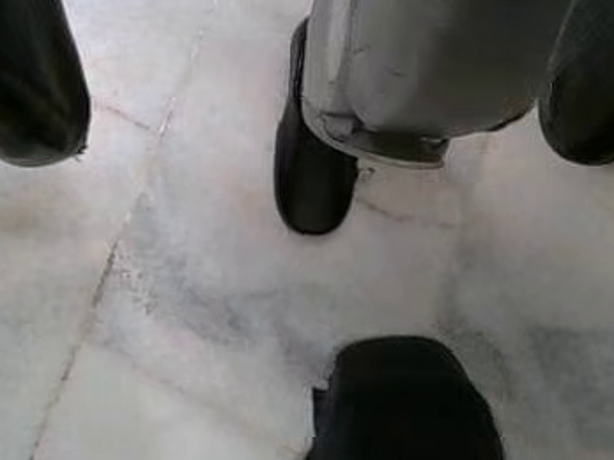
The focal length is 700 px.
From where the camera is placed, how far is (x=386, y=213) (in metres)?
0.604

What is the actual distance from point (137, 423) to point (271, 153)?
251mm

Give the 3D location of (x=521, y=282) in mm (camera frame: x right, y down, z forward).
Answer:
(186, 45, 610)

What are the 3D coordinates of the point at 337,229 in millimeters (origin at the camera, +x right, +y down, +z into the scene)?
(26, -1, 600)

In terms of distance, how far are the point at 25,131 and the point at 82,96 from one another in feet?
0.038

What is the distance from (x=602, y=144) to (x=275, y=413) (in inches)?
20.56

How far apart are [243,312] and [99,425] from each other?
0.486 feet

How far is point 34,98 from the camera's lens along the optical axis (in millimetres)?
81

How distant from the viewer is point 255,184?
0.597 m

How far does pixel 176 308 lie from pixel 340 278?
14.0cm

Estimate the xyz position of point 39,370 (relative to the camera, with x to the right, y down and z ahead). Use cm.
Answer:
(-22.0, 11.6, 57.8)

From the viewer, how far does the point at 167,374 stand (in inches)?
22.95

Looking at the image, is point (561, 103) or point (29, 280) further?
point (29, 280)

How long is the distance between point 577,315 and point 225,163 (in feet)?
1.093

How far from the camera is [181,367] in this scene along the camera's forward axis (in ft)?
1.916

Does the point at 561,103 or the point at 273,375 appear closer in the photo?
the point at 561,103

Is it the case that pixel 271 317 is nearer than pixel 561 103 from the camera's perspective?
No

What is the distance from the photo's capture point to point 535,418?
1.980ft

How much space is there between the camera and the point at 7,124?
0.081 metres

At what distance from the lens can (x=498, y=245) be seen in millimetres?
610

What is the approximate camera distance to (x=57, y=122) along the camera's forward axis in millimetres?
87
